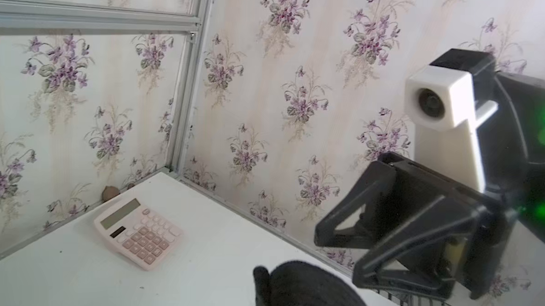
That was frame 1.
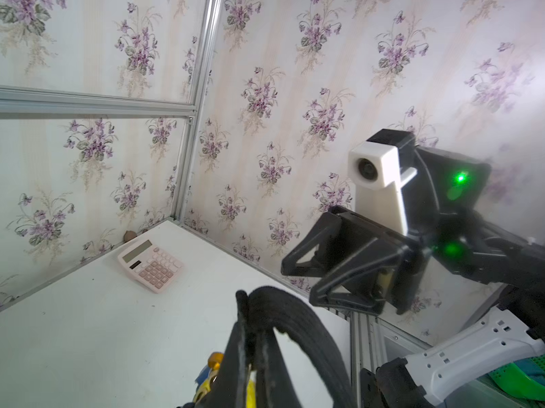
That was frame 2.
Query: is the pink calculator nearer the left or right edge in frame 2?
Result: left
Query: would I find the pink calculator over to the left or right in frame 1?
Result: left
